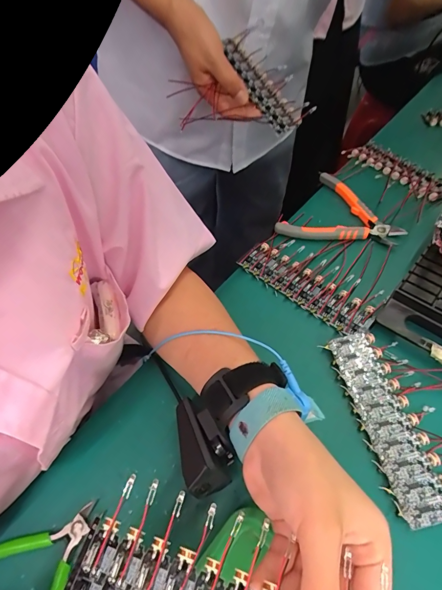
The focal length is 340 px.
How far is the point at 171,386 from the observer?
1.043 feet

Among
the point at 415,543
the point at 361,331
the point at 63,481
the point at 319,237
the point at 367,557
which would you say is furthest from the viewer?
the point at 319,237

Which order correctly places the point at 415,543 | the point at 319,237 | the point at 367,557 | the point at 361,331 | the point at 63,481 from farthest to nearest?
the point at 319,237, the point at 361,331, the point at 63,481, the point at 415,543, the point at 367,557

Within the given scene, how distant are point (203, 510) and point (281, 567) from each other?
10.2cm

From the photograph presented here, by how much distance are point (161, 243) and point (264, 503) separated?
201mm

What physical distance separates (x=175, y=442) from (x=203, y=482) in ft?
0.218

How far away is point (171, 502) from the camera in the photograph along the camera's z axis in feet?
0.893

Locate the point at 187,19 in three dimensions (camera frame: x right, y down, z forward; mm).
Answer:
(-37, -306, 374)

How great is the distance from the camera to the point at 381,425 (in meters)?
0.286

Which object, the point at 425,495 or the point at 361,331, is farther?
the point at 361,331

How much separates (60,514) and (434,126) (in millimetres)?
753

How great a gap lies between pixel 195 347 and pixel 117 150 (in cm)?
15.6

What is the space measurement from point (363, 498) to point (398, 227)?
1.105ft

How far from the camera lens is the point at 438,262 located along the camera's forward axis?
1.287 feet

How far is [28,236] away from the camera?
7.38 inches

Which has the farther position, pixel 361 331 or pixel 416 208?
pixel 416 208

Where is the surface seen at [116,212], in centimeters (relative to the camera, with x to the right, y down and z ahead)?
(-7.6, -6.0, 24.6)

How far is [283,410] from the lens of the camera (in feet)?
0.702

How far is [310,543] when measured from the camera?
0.555 ft

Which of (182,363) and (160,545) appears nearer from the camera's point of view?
(160,545)

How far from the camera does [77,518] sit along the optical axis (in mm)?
262

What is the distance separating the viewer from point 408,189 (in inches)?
18.62

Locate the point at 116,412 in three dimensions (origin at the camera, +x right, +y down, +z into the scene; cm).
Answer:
(-9.9, 11.1, 31.9)
